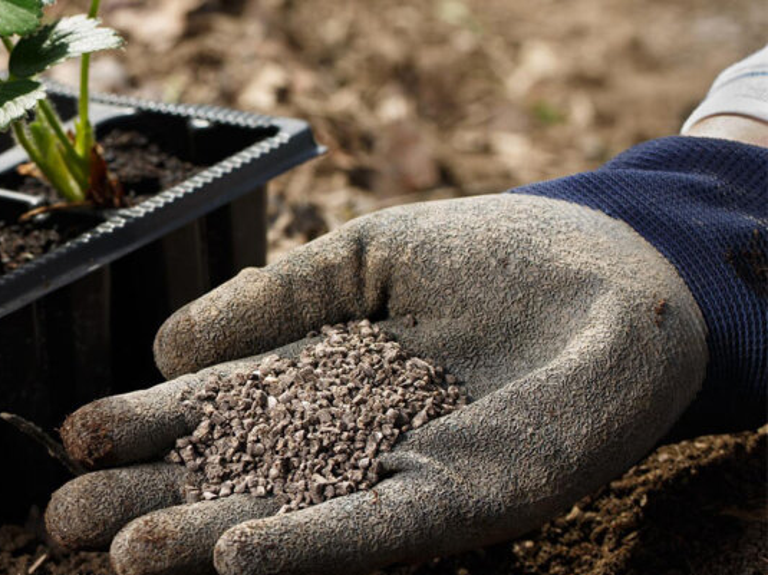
<question>What's the depth of the knitted cuff at [701, 245] in this frame?
(a) 50 centimeters
(b) 101 centimeters</question>
<answer>(a) 50 centimeters</answer>
